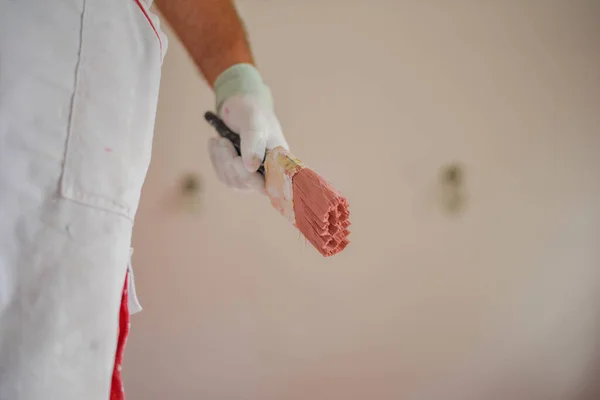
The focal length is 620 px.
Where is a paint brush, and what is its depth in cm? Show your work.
Location: (299, 195)
Edges: (209, 111), (348, 242)
Apparent size = √((348 − 209)² + (242 − 111)²) = 191 px
Physical size ≈ 22.0 cm
Depth = focal length × physical size ÷ apparent size = 620 × 22.0 ÷ 191 = 71.4 cm
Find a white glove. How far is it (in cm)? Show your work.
Location: (248, 124)
Edges: (243, 189), (245, 64)
Apparent size = √((245 − 243)² + (189 − 64)²) = 125 px
Physical size ≈ 17.5 cm
Depth = focal length × physical size ÷ apparent size = 620 × 17.5 ÷ 125 = 86.8 cm
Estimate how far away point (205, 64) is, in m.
0.88
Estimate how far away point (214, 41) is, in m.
0.85
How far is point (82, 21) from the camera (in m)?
0.62
